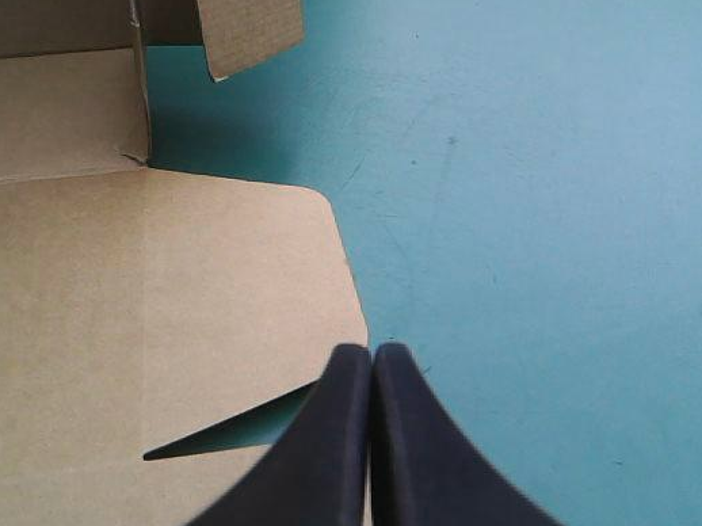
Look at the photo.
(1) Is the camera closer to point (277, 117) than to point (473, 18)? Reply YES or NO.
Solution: YES.
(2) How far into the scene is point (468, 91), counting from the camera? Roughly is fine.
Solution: 0.48 m.
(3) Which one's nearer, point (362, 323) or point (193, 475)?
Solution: Point (193, 475).
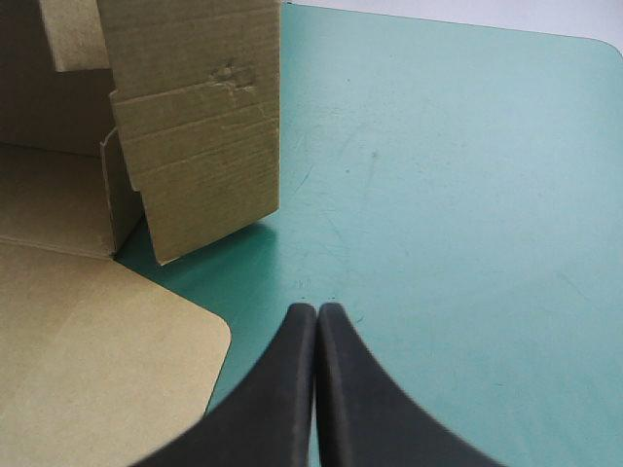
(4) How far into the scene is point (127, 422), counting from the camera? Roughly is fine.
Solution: 0.25 m.
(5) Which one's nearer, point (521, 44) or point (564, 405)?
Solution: Point (564, 405).
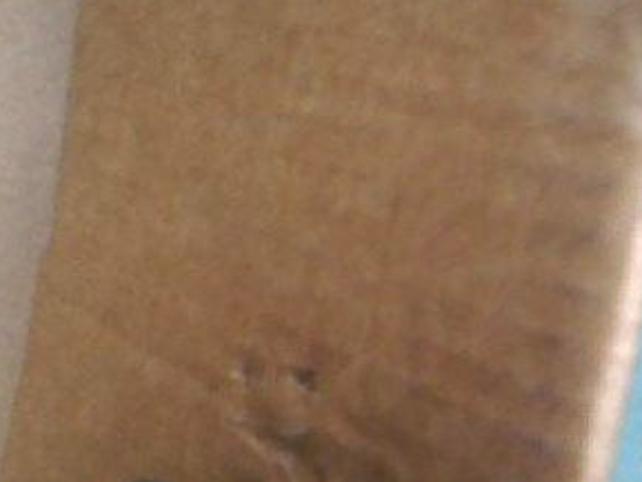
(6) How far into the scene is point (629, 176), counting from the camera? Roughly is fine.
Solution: 0.08 m.
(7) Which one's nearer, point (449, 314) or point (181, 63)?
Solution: Point (449, 314).
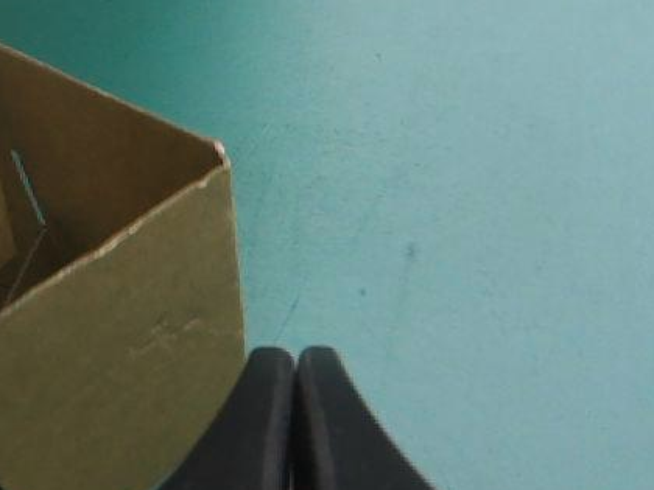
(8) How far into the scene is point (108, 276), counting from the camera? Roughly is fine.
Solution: 0.22 m.
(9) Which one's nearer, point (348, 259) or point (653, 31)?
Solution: Point (348, 259).
